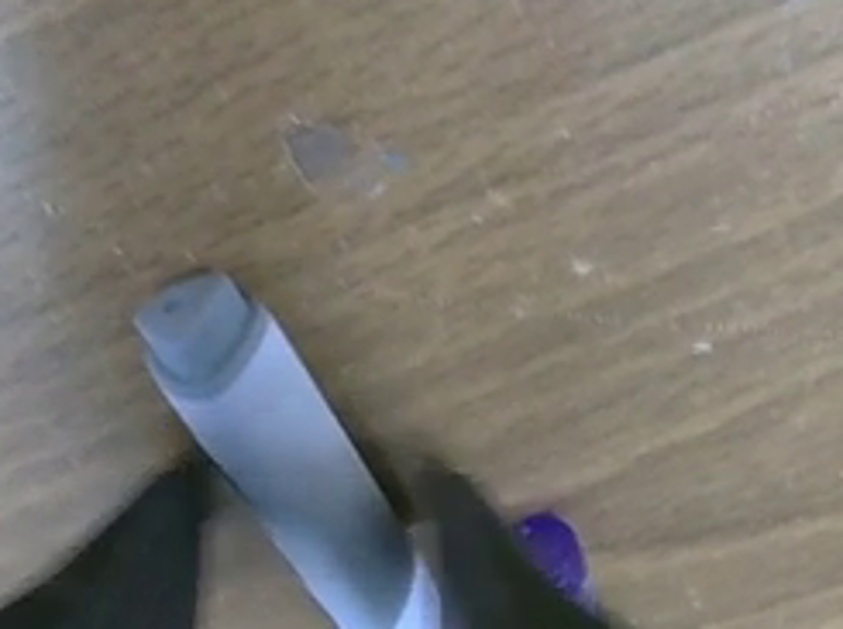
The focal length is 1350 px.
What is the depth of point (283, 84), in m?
0.122
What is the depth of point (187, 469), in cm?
14.6
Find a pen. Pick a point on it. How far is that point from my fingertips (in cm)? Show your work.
Where the fingertips would meet: pixel (312, 499), depth ~ 14.9 cm
Pen: pixel (276, 451), depth ~ 14.1 cm
Ahead = object depth - fingertip depth = 14.1 - 14.9 = -0.8 cm
Right of the fingertips ~ -0.3 cm
Down from the fingertips ~ -0.6 cm
Total distance = sqrt(ahead**2 + right**2 + down**2) = sqrt((-0.8)**2 + (-0.3)**2 + (-0.6)**2) = 1.0 cm
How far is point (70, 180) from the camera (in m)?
0.127
